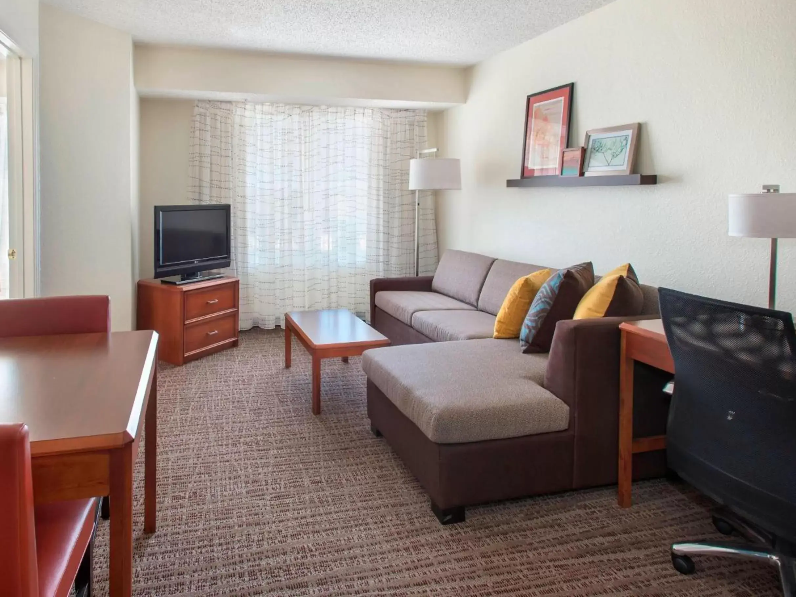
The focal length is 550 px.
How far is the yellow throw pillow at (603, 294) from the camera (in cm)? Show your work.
Endpoints: (577, 305), (643, 305)
Physical span ≈ 30.6 cm
Apparent span = 643 - 577 = 66 px
Depth = focal length * physical span / apparent span = 550 * 30.6 / 66 = 255.0 cm
